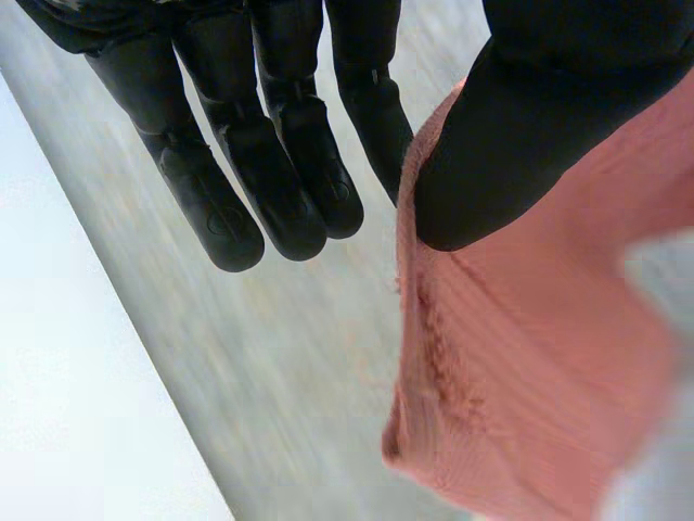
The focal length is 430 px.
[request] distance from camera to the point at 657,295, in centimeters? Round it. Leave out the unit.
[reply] 59
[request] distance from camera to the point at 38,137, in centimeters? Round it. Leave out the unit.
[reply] 65
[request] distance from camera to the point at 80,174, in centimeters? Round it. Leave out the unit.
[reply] 64
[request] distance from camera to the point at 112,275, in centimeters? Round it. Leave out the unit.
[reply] 62
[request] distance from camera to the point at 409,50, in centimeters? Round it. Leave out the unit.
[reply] 65
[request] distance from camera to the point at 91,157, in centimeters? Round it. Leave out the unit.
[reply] 64
